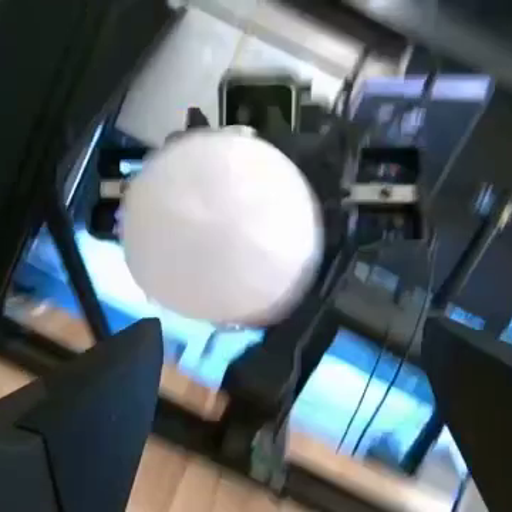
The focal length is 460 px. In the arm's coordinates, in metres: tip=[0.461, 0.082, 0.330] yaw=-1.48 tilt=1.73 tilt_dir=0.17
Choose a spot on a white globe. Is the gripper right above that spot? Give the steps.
White globe: pixel (221, 211)
Spot straight below the gripper: below the picture
Error right in the picture ≈ -0.031 m
Error up in the picture ≈ 0.058 m
Picture right, in the arm's axes = (cos(yaw), sin(yaw)) = (cos(-1.48), sin(-1.48)) = (0.091, -0.996)
Picture up, in the arm's axes = (-sin(yaw), cos(yaw)) = (0.996, 0.091)
Move = error right · picture right + error up · picture up = -0.031 · (0.091, -0.996) + 0.058 · (0.996, 0.091) = (0.055, 0.036) m
New position = tip + move = (0.461, 0.082) + (0.055, 0.036) = (0.516, 0.118) m
Distance to move = √(0.055² + 0.036²) = 0.066 m
Lined up (within 0.02 m)? 0.066 ≥ 0.02, so no
